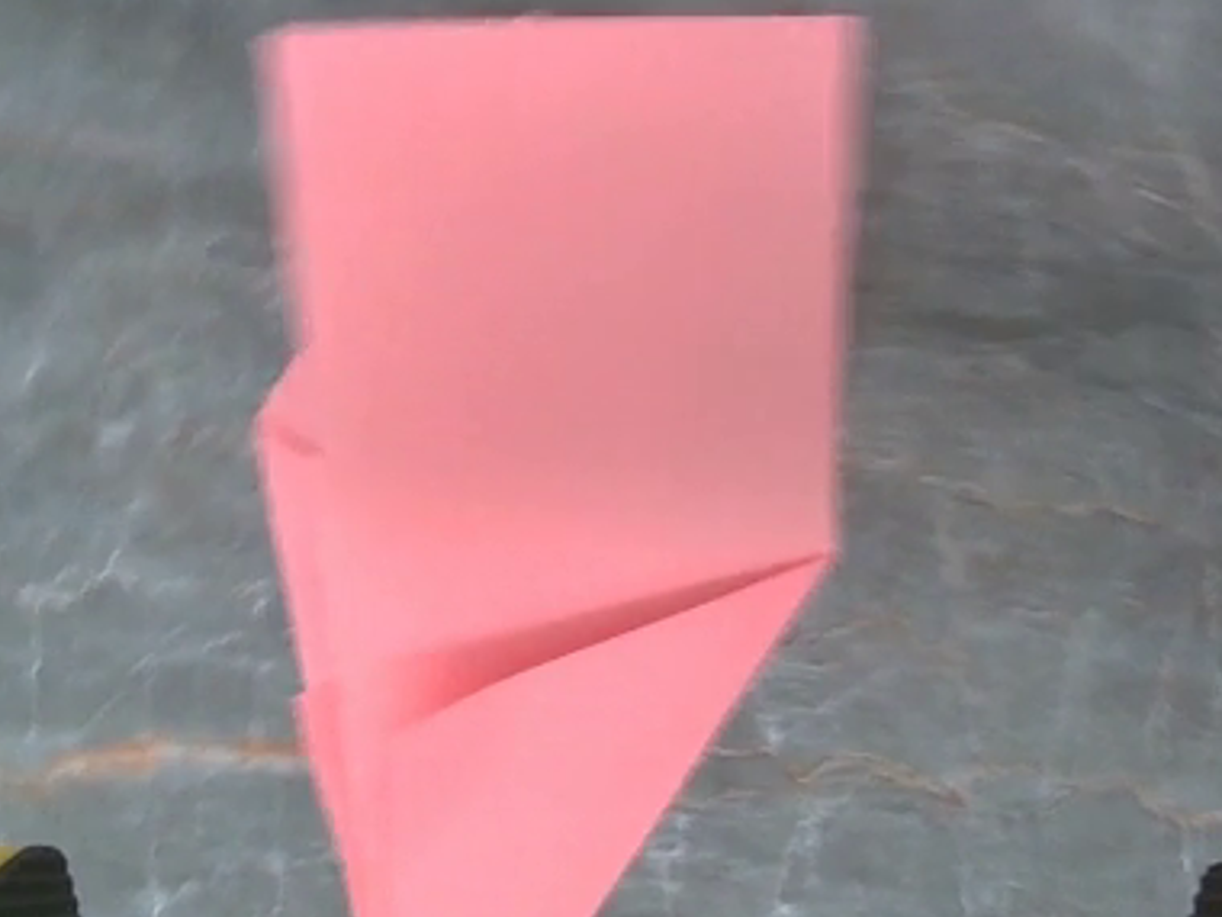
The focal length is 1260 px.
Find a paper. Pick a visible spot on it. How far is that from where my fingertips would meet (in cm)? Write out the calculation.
Where the fingertips would meet: at (635, 909), depth ~ 9.3 cm
Paper: at (548, 423), depth ~ 23.4 cm
Forward = object depth - fingertip depth = 23.4 - 9.3 = 14.1 cm
Right of the fingertips ~ -1.6 cm
Down from the fingertips ~ -3.8 cm
Total distance = sqrt(forward**2 + right**2 + down**2) = sqrt(14.1**2 + (-1.6)**2 + (-3.8)**2) = 14.7 cm
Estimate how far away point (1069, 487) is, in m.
0.241
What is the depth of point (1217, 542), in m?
0.243
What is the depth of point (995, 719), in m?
0.235
